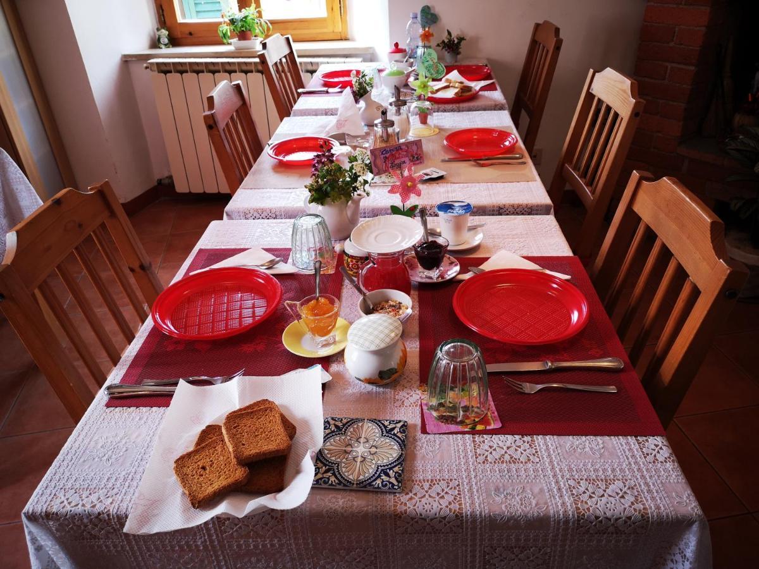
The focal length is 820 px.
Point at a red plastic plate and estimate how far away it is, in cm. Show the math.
Pixel: (521, 306)
Edge pixels: (453, 299), (587, 314)
Apparent size = sqrt((587 - 453)**2 + (314 - 299)**2) = 135 px
Real size ~ 22.3 cm
Depth = focal length * real size / apparent size = 820 * 22.3 / 135 = 135.5 cm
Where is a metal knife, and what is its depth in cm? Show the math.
Pixel: (555, 365)
Edge pixels: (486, 367), (623, 363)
Apparent size = sqrt((623 - 486)**2 + (367 - 363)**2) = 137 px
Real size ~ 20.4 cm
Depth = focal length * real size / apparent size = 820 * 20.4 / 137 = 122.1 cm
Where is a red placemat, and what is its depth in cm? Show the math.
Pixel: (546, 402)
Edge pixels: (419, 306), (663, 429)
Apparent size = sqrt((663 - 419)**2 + (429 - 306)**2) = 273 px
Real size ~ 39.4 cm
Depth = focal length * real size / apparent size = 820 * 39.4 / 273 = 118.3 cm
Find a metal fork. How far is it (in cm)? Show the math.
Pixel: (565, 385)
Edge pixels: (506, 382), (615, 389)
Apparent size = sqrt((615 - 506)**2 + (389 - 382)**2) = 109 px
Real size ~ 15.7 cm
Depth = focal length * real size / apparent size = 820 * 15.7 / 109 = 118.1 cm
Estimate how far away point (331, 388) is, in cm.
120.3
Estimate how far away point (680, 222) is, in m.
1.307
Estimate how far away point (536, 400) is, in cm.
116.3
